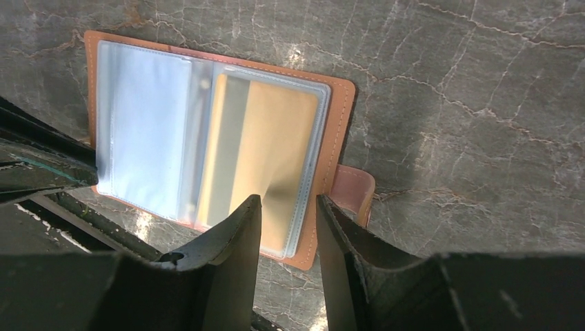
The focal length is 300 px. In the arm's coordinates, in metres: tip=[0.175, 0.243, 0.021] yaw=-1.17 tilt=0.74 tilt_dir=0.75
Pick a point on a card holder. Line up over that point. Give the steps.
Card holder: pixel (338, 132)
Spot straight below the gripper: (292, 197)
Error right in the picture ≈ 0.023 m
Error up in the picture ≈ 0.035 m
Picture right, in the arm's axes = (cos(yaw), sin(yaw)) = (cos(-1.17), sin(-1.17)) = (0.390, -0.921)
Picture up, in the arm's axes = (-sin(yaw), cos(yaw)) = (0.921, 0.390)
Move = error right · picture right + error up · picture up = 0.023 · (0.390, -0.921) + 0.035 · (0.921, 0.390) = (0.041, -0.008) m
New position = tip + move = (0.175, 0.243) + (0.041, -0.008) = (0.216, 0.235) m
Length of the move = √(0.041² + (-0.008)²) = 0.042 m
Lined up before the move (within 0.02 m)? 0.042 ≥ 0.02, so no
